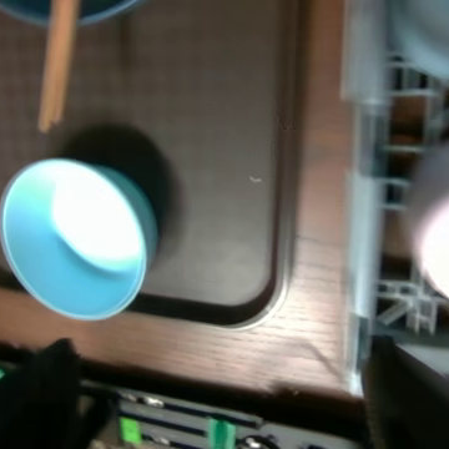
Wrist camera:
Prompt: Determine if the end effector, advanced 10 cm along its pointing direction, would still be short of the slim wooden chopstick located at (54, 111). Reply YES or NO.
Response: YES

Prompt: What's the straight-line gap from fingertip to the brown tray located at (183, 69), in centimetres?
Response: 23.1 cm

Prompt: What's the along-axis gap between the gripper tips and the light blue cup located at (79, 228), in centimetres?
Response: 23.4 cm

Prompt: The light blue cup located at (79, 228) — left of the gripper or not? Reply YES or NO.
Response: YES

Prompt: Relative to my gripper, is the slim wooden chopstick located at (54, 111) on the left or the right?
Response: left

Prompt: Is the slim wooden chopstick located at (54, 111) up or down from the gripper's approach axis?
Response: up

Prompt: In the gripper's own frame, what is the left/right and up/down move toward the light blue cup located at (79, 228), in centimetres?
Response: left: 11.3 cm, down: 7.5 cm

